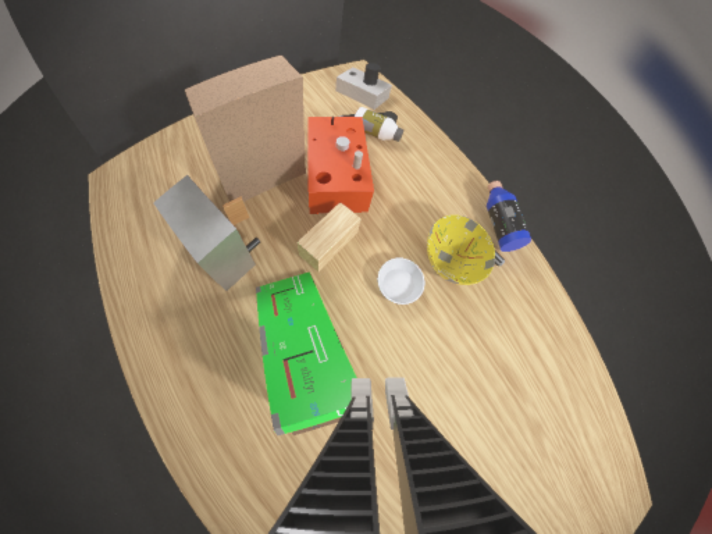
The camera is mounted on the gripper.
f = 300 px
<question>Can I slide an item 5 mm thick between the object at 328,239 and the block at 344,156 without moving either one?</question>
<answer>Yep</answer>
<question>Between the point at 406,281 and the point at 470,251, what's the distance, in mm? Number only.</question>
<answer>133</answer>
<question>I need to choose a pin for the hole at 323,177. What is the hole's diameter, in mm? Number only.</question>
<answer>25</answer>
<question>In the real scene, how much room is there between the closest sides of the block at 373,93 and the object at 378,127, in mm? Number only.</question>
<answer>51</answer>
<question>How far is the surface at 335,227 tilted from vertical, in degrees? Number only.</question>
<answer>90</answer>
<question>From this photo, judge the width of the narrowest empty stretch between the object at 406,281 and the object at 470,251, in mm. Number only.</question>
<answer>19</answer>
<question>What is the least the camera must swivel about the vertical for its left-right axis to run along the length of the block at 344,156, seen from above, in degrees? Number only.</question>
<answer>84</answer>
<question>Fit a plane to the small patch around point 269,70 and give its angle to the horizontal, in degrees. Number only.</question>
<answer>0</answer>
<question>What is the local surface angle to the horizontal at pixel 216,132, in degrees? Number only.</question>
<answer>90</answer>
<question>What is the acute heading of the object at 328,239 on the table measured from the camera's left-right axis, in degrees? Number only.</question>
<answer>50</answer>
